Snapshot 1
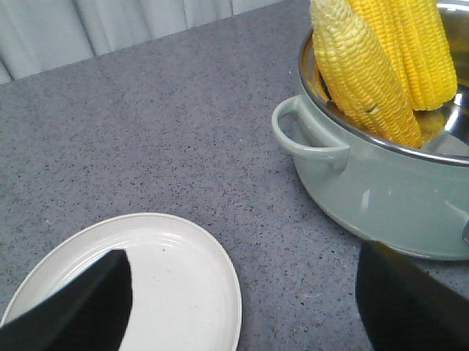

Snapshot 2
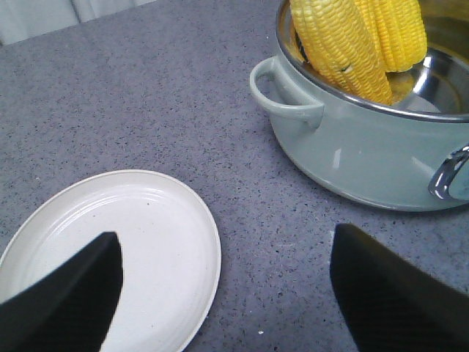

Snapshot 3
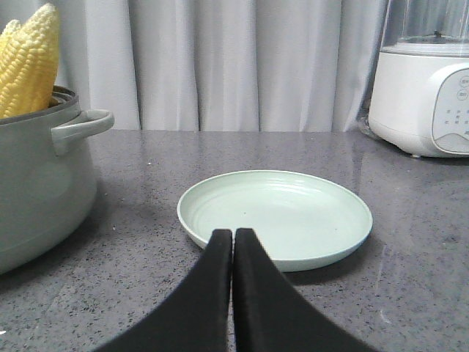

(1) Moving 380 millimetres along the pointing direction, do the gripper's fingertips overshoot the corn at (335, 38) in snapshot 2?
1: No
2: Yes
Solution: 2: Yes
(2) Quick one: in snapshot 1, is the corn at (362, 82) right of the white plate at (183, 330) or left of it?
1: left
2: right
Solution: 2: right
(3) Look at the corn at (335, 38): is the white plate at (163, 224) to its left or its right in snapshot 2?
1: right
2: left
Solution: 2: left
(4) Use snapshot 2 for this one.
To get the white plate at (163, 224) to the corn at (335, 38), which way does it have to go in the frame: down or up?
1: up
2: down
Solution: 1: up
